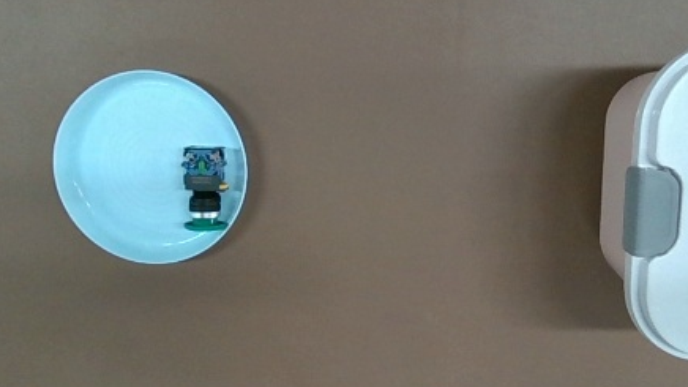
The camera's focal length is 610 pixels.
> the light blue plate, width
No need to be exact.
19 cm
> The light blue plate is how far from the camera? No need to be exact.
59 cm
